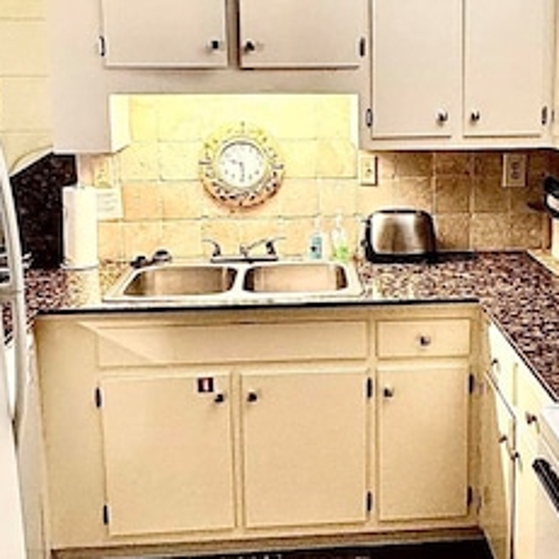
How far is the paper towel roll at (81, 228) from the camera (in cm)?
304.4
